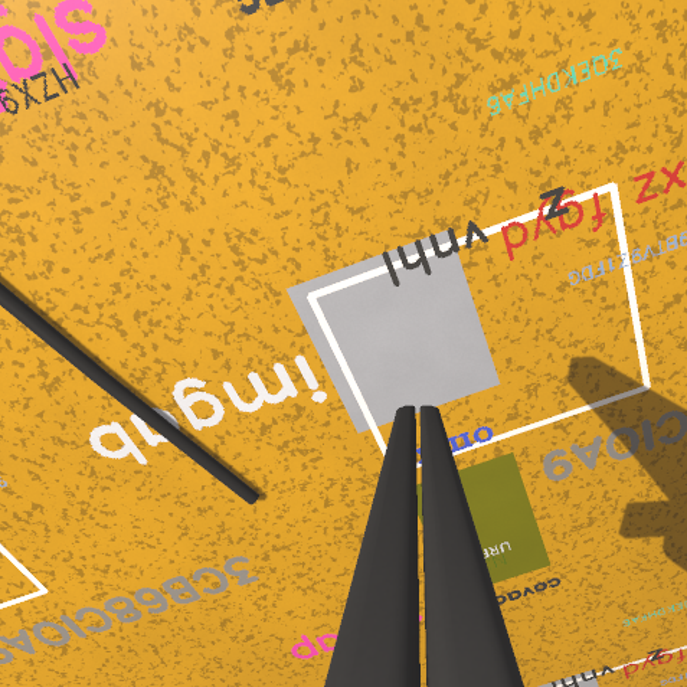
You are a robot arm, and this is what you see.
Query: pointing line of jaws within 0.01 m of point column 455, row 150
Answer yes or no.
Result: No
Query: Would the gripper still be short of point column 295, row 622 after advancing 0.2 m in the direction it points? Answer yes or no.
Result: No
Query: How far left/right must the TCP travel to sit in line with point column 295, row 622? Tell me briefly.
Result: Just about 0.054 m left.
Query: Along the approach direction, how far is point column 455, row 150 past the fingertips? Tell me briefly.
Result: Approximately 0.091 m.
